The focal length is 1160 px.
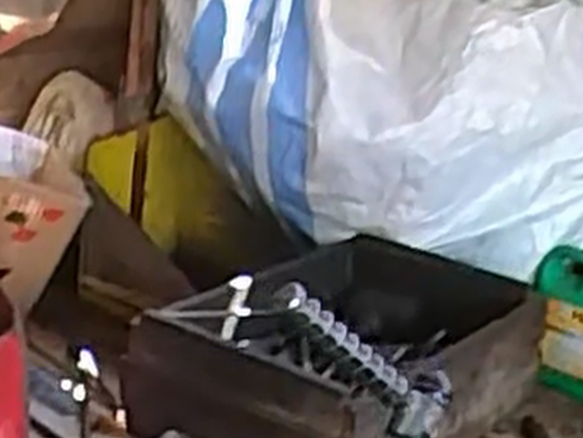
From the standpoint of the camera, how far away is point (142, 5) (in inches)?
62.17

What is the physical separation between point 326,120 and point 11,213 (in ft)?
1.330

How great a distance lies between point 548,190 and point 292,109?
1.087 feet

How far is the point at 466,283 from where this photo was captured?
1428mm

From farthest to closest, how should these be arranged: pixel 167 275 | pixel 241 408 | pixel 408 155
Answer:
pixel 167 275
pixel 408 155
pixel 241 408

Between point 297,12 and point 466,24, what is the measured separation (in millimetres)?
207

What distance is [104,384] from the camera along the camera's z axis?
1.432 metres

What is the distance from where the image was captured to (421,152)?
139.1 cm

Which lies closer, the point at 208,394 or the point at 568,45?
the point at 208,394

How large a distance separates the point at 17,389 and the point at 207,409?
0.621 feet

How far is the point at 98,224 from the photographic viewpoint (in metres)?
1.482

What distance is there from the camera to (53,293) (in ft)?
5.412

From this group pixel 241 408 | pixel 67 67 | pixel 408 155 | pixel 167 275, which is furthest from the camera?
pixel 67 67

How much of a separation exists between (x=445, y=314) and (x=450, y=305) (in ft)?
0.042

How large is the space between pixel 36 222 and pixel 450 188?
51.5 cm

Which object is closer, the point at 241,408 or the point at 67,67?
the point at 241,408

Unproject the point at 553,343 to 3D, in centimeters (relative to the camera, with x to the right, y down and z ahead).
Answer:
(32.7, 15.5, 145.6)

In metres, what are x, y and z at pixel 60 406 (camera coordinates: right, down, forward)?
(-0.268, 0.217, 1.343)

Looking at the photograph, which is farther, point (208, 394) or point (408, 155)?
point (408, 155)

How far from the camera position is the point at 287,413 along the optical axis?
1071 mm

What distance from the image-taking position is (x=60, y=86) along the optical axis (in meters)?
1.696

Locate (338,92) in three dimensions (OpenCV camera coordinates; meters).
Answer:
(0.054, -0.145, 1.332)

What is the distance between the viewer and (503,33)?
1.401 metres
